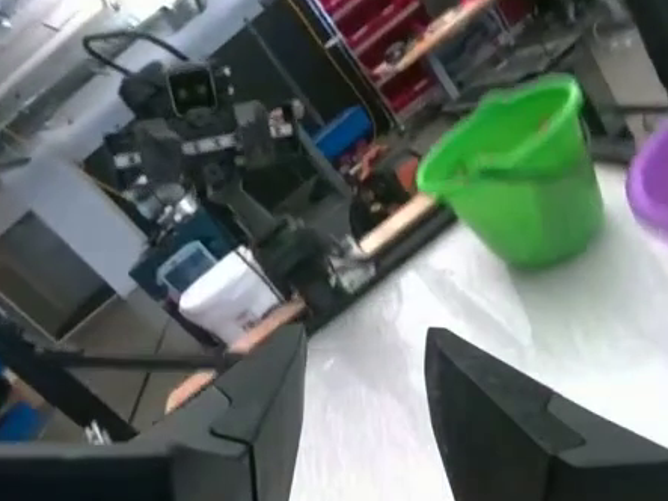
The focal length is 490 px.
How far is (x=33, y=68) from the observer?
4.19 metres

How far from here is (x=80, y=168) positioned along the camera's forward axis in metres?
4.76

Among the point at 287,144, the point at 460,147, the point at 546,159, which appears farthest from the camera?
the point at 460,147

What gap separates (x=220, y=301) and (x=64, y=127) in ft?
10.95

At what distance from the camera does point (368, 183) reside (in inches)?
89.29

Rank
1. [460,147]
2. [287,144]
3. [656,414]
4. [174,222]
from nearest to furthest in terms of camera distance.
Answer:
1. [656,414]
2. [287,144]
3. [460,147]
4. [174,222]

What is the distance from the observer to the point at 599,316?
41.6 cm

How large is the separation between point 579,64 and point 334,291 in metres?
2.97

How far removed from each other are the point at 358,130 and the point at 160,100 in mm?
3948

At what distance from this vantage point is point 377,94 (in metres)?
4.50

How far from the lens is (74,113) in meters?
4.69

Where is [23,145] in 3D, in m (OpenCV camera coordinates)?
(-2.991, -1.009, 4.629)

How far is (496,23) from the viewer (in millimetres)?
4195

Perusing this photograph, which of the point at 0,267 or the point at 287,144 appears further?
the point at 0,267

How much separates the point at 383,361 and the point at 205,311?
2073 millimetres

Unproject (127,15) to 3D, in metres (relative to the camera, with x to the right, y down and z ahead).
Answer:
(-1.861, -2.111, 4.375)

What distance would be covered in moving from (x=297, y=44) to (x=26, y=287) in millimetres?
3521

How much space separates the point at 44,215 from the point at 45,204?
0.11m

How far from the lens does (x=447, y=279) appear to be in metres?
0.61

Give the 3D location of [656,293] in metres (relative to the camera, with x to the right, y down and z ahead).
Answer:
(0.258, 0.034, 0.395)

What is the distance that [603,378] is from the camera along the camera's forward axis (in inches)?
14.38

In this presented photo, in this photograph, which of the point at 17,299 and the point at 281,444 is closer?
the point at 281,444
